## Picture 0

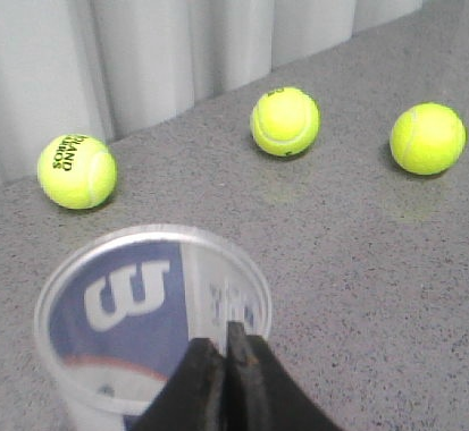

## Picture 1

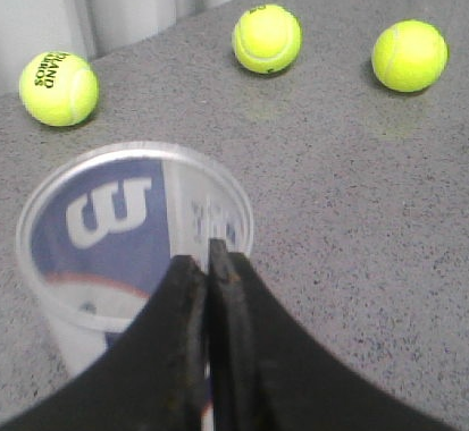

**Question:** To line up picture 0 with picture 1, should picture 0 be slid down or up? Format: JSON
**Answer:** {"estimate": "up"}

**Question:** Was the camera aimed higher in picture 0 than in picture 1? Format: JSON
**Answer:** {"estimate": "yes"}

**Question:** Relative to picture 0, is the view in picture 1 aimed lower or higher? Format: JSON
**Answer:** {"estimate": "lower"}

